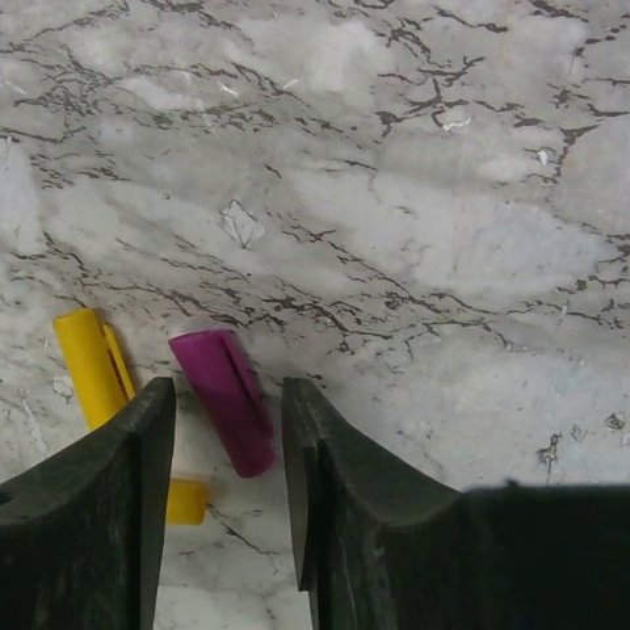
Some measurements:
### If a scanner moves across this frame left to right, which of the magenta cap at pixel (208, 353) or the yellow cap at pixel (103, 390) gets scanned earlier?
the yellow cap

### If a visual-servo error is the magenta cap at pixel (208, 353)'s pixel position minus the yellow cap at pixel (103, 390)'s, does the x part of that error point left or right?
right

